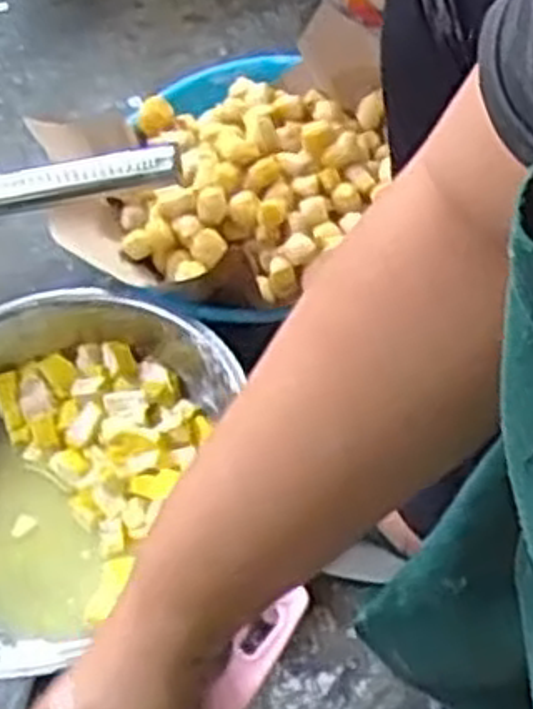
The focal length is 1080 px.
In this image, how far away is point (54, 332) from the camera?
783 millimetres

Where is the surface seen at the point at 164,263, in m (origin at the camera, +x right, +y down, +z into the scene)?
(-0.077, -0.071, 0.835)

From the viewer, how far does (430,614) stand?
567mm

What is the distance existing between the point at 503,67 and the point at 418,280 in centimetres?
8.4

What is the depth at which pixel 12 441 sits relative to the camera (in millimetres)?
794

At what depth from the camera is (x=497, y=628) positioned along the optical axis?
55.2 cm

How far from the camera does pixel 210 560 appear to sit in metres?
0.43

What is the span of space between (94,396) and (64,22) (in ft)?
1.51

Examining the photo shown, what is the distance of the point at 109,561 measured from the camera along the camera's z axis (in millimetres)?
728

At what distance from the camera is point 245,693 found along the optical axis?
503 millimetres

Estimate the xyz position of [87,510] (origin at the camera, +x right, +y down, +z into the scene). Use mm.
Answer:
(-118, 103, 751)

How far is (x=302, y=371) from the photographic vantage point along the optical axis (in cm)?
39.7

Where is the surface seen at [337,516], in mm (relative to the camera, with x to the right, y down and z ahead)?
(28, 62, 423)

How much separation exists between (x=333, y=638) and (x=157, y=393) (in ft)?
0.68

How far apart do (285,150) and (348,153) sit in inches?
2.00

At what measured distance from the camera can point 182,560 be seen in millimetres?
428
